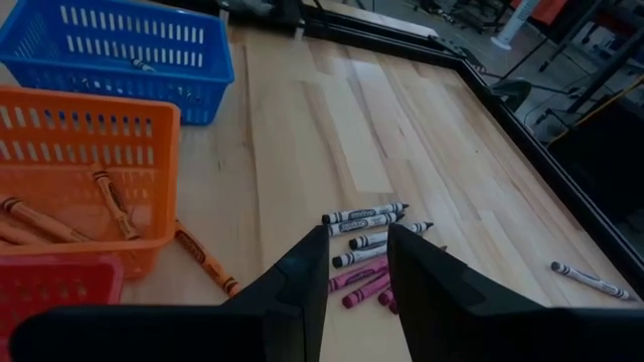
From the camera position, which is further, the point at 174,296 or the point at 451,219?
the point at 451,219

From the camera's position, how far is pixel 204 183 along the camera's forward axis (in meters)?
0.259

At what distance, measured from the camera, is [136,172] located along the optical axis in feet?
0.796

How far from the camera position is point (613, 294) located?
0.324 m

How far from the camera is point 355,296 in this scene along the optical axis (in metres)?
0.231

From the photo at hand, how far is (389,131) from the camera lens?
39.8 cm

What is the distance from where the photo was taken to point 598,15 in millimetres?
3361

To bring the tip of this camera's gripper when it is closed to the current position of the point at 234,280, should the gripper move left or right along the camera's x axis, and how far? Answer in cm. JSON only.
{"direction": "left", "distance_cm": 6.9}

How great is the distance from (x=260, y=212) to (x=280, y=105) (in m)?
0.150

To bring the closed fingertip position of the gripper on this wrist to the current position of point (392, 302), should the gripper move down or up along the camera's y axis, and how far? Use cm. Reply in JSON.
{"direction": "down", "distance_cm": 6.9}

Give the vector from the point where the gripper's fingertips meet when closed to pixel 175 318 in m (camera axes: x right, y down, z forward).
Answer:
(-0.027, -0.004, -0.074)

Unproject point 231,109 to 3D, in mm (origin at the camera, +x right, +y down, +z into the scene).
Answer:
(-95, -74, 331)

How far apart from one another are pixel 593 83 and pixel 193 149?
344.6 cm

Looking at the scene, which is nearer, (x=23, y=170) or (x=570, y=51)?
(x=23, y=170)

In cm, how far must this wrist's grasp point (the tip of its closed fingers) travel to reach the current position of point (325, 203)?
17.7

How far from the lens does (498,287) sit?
0.065m

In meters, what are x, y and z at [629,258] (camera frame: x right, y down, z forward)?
(0.327, 0.083, 0.351)

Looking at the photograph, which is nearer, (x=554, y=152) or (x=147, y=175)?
(x=147, y=175)

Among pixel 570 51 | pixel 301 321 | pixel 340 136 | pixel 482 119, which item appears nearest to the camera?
pixel 301 321

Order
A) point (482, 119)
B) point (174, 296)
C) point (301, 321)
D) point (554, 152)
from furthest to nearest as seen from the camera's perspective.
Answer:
point (554, 152)
point (482, 119)
point (174, 296)
point (301, 321)

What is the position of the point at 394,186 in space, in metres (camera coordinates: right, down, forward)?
(0.070, 0.005, 0.332)

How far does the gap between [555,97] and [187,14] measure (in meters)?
3.750

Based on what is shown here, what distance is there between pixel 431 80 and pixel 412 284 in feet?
1.705

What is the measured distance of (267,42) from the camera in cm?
44.8

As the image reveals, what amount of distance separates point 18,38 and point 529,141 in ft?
1.850

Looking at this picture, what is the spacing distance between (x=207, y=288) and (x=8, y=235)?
4.39 inches

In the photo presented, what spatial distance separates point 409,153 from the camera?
380mm
